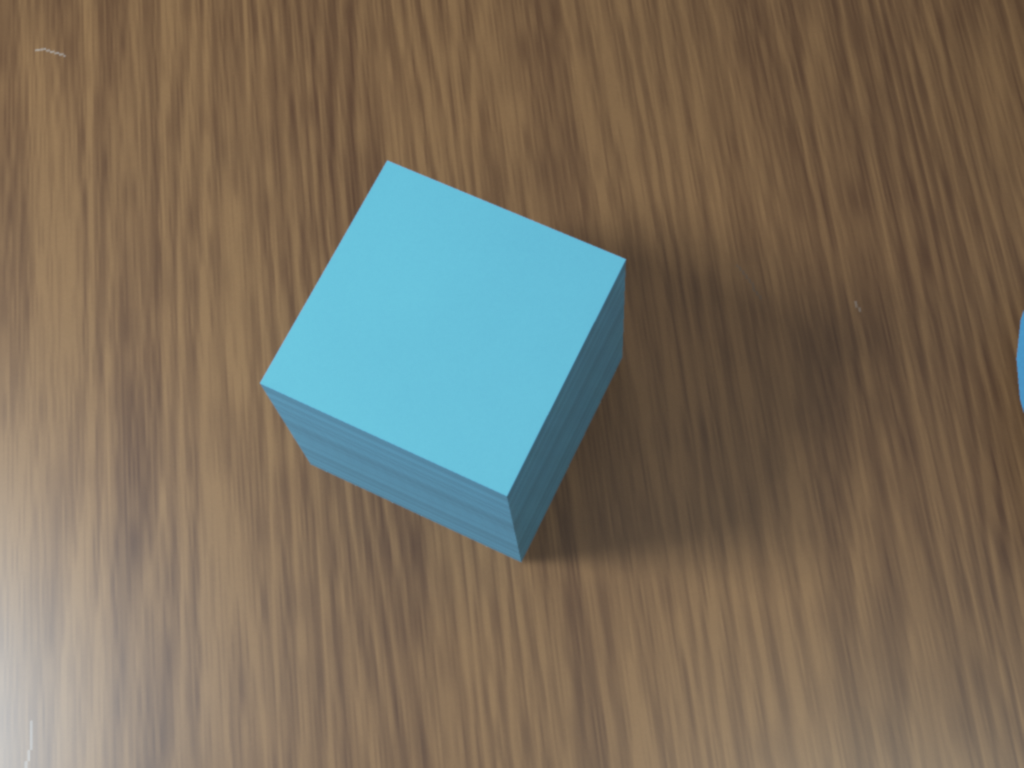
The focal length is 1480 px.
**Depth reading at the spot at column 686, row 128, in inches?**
Somewhere near 13.3 inches.

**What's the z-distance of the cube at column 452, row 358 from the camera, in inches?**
Approximately 10.5 inches.

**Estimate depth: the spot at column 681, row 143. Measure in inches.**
Maybe 13.3 inches.

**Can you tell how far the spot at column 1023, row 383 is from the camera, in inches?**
Estimated at 11.4 inches.

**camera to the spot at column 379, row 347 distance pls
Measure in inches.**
It's roughly 10.6 inches from the lens.

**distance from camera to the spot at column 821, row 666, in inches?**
Close to 11.6 inches.

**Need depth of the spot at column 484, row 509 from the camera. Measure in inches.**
I'd estimate 10.9 inches.

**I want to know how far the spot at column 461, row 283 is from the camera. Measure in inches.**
Maybe 10.7 inches.

